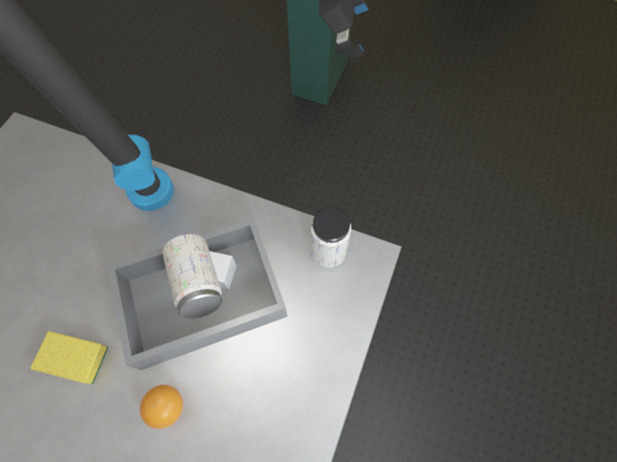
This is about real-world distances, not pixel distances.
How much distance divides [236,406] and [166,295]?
10.43 inches

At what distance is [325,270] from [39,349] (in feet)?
1.877

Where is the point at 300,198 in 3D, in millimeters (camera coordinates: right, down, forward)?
(-39, -156, 2013)

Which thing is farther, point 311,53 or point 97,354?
point 311,53

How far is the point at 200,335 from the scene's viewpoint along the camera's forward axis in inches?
30.33

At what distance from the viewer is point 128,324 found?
794 mm

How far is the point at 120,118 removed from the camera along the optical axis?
7.256 ft

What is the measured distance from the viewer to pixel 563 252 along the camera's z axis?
1894 mm

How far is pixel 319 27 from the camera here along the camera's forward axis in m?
1.822

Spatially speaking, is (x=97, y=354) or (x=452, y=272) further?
(x=452, y=272)

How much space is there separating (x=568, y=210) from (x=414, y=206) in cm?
71.7

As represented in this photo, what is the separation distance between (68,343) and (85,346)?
36mm

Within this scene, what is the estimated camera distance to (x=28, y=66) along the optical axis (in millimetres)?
586

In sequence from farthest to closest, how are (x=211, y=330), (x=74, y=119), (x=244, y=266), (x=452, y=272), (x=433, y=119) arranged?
(x=433, y=119)
(x=452, y=272)
(x=244, y=266)
(x=211, y=330)
(x=74, y=119)

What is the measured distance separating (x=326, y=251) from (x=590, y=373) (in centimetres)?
148.4

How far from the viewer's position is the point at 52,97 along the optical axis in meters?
0.643

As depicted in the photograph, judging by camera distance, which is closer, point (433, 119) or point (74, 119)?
point (74, 119)

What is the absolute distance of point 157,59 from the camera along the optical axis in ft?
7.824

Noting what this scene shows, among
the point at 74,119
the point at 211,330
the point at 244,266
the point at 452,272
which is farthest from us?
the point at 452,272

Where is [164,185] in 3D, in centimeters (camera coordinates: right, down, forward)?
(-32.2, -10.3, 94.8)

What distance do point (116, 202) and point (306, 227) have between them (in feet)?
1.444

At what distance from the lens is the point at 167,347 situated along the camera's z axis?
76.1cm

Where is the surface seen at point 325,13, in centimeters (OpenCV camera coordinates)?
(2.6, -33.6, 65.2)
